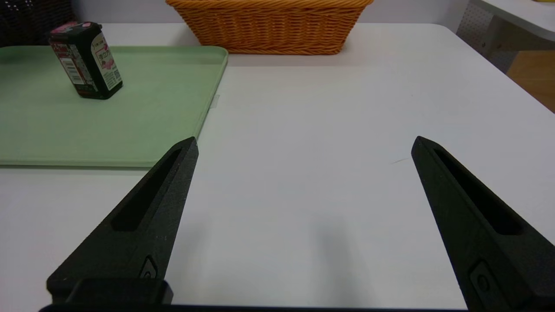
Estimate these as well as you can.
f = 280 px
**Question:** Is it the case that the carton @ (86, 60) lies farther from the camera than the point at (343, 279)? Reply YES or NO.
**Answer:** YES

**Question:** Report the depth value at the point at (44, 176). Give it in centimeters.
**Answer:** It's 25.5 cm away.

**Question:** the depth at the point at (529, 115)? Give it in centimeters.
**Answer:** Approximately 32.7 cm.

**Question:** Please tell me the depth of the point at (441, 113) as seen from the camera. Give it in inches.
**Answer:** The depth is 13.0 in.

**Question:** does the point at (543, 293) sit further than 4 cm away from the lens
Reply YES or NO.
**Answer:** YES

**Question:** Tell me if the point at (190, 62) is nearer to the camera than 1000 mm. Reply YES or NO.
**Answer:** YES

